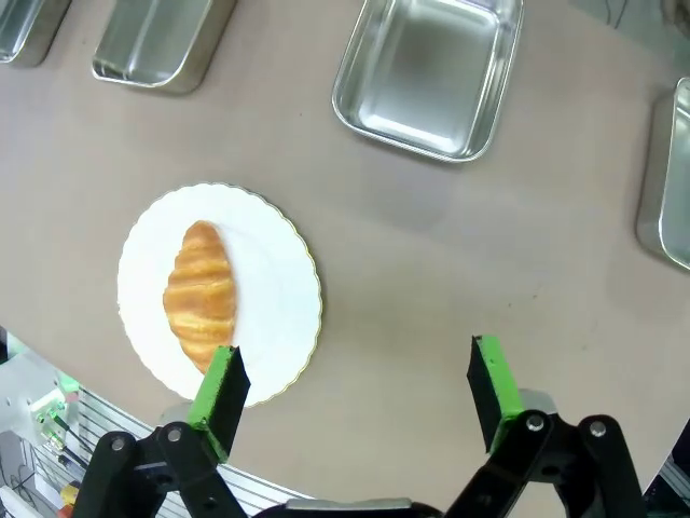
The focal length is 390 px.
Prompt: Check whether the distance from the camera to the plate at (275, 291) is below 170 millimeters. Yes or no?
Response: no

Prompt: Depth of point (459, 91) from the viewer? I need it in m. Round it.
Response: Maybe 0.31 meters.

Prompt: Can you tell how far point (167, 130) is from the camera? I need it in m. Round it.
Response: Roughly 0.35 meters.

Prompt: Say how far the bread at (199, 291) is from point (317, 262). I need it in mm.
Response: About 108 millimeters apart.

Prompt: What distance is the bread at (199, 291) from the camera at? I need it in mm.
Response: Looks like 329 millimeters.

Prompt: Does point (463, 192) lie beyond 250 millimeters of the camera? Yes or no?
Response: yes

